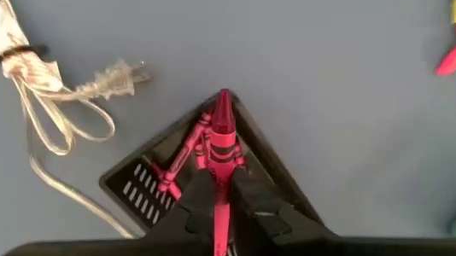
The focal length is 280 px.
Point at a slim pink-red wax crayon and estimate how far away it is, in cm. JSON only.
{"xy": [203, 123], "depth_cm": 22.1}
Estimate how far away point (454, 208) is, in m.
0.259
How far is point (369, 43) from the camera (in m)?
0.207
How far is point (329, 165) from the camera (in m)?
0.245
